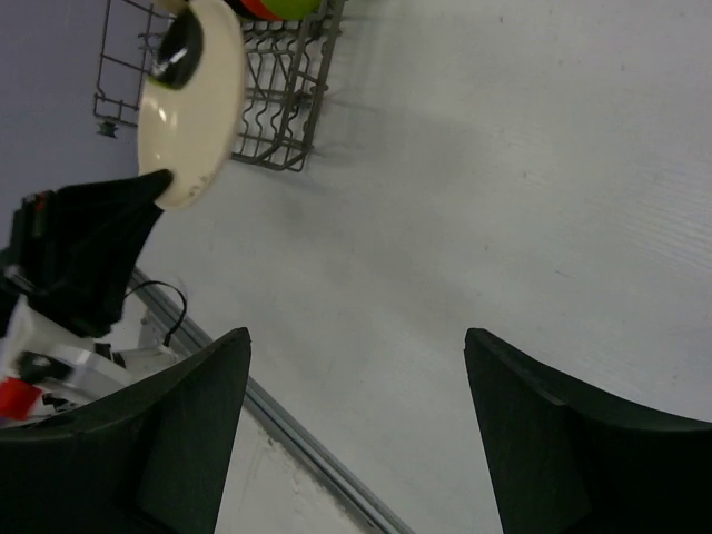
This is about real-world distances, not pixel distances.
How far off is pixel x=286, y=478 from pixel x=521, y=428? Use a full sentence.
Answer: Measured in 3D, the distance from pixel x=521, y=428 to pixel x=286, y=478 is 467 millimetres.
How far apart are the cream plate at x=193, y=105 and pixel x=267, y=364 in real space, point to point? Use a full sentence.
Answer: In the real scene, the cream plate at x=193, y=105 and pixel x=267, y=364 are separated by 307 millimetres, point to point.
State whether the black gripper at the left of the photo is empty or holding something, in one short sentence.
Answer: It is holding a cream plate.
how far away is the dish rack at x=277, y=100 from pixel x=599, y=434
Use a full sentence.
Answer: distance from pixel x=599, y=434 to the dish rack at x=277, y=100 is roughly 510 millimetres
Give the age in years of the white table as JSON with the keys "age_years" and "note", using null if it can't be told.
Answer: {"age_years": null, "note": "The table's age can't be told from the photo."}
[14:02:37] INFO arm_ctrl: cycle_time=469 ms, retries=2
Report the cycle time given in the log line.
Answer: 469 ms
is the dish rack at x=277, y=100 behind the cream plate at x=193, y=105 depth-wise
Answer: Yep
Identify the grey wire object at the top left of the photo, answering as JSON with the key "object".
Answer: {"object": "dish rack"}
